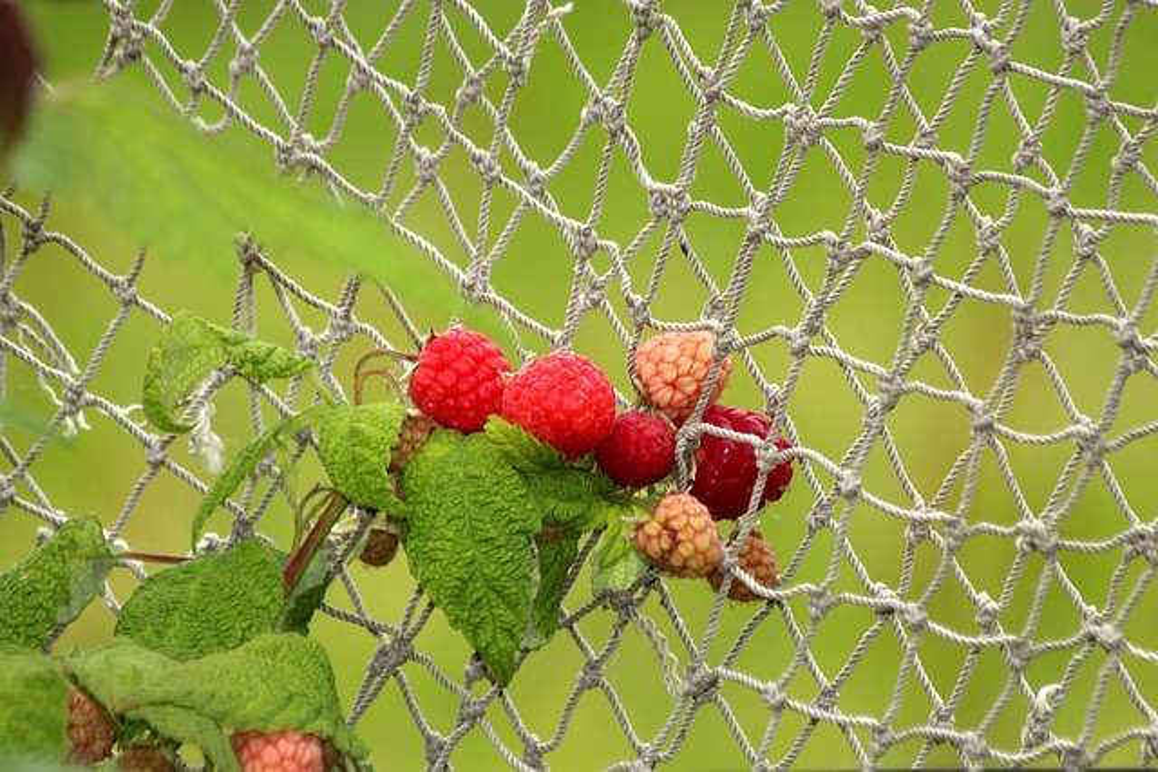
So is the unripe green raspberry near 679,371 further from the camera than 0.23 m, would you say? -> Yep.
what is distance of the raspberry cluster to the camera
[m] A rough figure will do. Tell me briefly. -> Around 0.39 m.
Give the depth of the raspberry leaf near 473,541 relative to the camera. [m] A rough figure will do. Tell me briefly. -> About 0.38 m from the camera.
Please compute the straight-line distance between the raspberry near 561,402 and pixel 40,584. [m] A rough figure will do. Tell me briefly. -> ~0.10 m
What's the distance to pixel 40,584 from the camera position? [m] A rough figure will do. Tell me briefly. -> 0.40 m.
